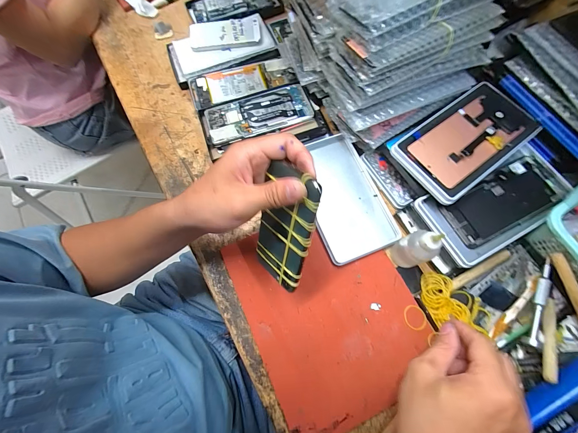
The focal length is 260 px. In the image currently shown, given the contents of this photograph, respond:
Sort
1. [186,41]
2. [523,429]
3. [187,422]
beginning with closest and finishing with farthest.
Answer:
[523,429] < [187,422] < [186,41]

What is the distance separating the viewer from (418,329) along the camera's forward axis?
0.32 m

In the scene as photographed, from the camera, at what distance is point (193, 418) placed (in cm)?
29.7

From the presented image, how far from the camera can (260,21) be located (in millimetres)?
476

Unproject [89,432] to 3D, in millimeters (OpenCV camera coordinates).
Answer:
(-170, 184, 219)

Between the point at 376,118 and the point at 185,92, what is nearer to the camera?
the point at 376,118

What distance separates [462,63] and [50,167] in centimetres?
98.4

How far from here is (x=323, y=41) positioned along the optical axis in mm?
338

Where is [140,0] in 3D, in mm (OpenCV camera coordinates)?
(-281, -410, 488)

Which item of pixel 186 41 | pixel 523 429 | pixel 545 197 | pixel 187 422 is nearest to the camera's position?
pixel 523 429

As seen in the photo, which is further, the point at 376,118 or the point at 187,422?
the point at 376,118

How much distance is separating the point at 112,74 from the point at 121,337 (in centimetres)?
43.9

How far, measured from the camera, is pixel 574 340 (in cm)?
30.9

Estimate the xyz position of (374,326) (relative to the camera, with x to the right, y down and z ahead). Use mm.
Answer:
(106, 138, 322)

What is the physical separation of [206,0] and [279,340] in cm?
62.0

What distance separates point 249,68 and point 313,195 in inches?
13.21

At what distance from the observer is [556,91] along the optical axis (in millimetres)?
309

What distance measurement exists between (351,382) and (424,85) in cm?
38.8

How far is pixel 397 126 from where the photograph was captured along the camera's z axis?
367 mm

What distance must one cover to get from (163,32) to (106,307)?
0.50m

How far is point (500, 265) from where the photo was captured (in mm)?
331

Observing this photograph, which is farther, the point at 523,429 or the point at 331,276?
the point at 331,276

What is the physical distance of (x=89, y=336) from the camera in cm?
27.9
